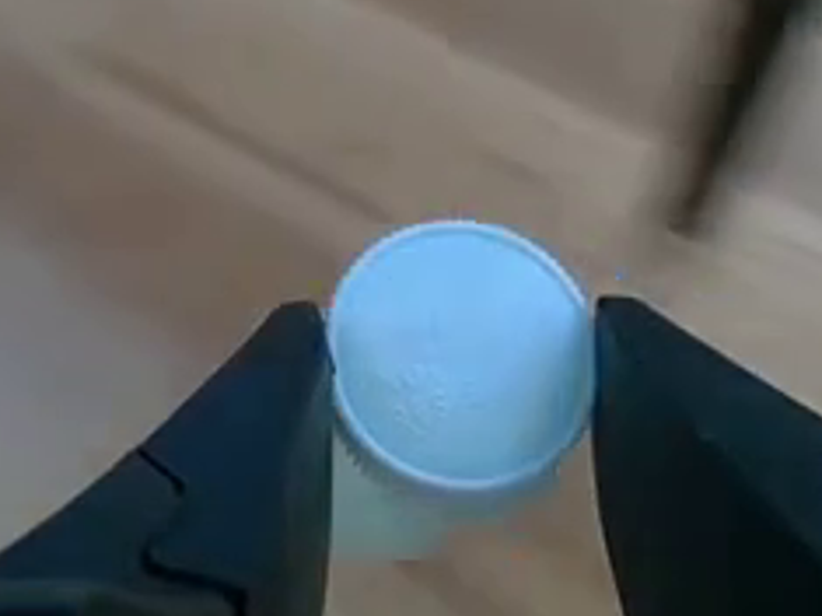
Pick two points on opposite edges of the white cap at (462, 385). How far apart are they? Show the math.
Physical size ≈ 2.7 cm
Endpoints: (456, 221), (468, 515)
Size in the image = √((468 − 456)² + (515 − 221)²) = 294 px
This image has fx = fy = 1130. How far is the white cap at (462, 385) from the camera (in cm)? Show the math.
Depth = focal length × physical size ÷ size in the image = 1130 × 2.7 ÷ 294 = 10.4 cm
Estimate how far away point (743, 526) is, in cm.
6.8
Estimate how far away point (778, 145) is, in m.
0.245
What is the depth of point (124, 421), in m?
0.229
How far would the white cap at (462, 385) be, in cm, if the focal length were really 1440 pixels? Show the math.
Depth = focal length × physical size ÷ size in the image = 1440 × 2.7 ÷ 294 = 13.2 cm
